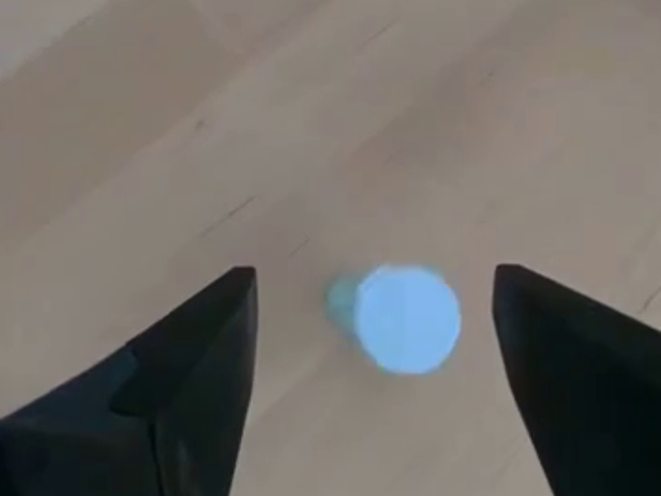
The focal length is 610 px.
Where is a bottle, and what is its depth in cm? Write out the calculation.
Location: (401, 320)
Endpoints: (393, 266), (393, 372)
Apparent span = 372 - 266 = 106 px
Physical span: about 2.6 cm
Depth = focal length * physical span / apparent span = 610 * 2.6 / 106 = 15.0 cm
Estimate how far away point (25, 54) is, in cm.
20.3
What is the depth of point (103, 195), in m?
0.203
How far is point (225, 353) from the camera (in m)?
0.085
